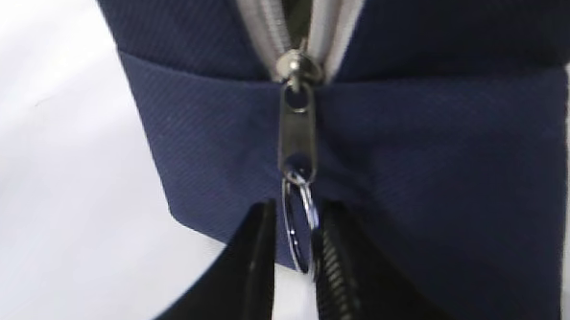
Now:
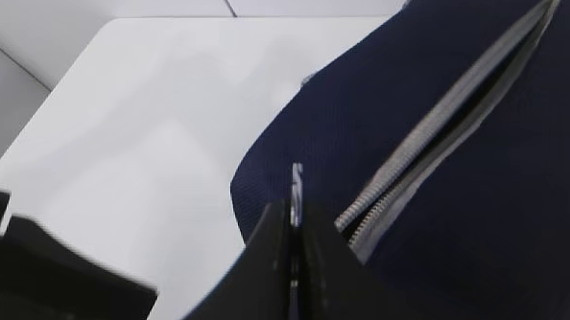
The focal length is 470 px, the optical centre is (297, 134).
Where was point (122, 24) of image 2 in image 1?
out of view
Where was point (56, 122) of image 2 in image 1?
out of view
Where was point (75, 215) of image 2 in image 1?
out of view
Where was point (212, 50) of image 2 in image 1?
out of view
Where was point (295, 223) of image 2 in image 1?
on the gripper
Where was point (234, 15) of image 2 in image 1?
out of view
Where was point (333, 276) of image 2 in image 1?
on the gripper
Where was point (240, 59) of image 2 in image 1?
out of view
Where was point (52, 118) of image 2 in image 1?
out of view
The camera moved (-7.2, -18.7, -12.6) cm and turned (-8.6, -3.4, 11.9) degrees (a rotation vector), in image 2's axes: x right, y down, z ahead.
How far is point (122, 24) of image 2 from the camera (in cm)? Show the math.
In image 1: out of view, so can't triangulate
Estimated depth ~ 74.9 cm
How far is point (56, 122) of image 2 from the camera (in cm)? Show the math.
In image 1: out of view, so can't triangulate
Estimated depth ~ 66.3 cm
